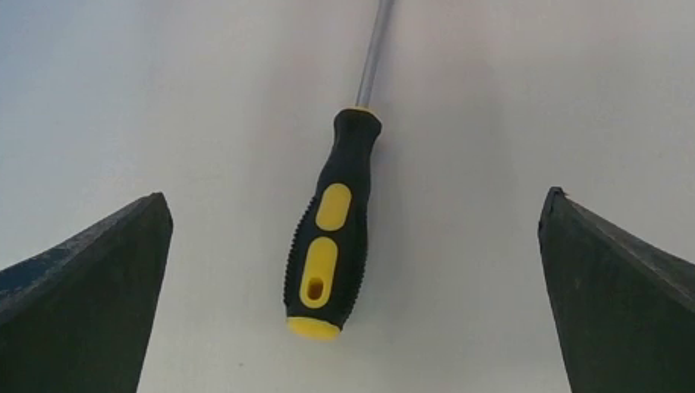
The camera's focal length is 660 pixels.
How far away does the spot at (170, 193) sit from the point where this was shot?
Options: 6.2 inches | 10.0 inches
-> 10.0 inches
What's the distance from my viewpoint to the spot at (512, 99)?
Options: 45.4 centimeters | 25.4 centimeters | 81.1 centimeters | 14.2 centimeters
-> 25.4 centimeters
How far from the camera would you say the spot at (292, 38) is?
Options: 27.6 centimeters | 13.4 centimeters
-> 27.6 centimeters
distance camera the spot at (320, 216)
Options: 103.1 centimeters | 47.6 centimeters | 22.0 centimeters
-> 22.0 centimeters
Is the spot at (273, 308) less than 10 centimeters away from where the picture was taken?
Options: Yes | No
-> No
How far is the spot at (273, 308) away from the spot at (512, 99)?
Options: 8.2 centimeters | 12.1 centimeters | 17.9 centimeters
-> 12.1 centimeters
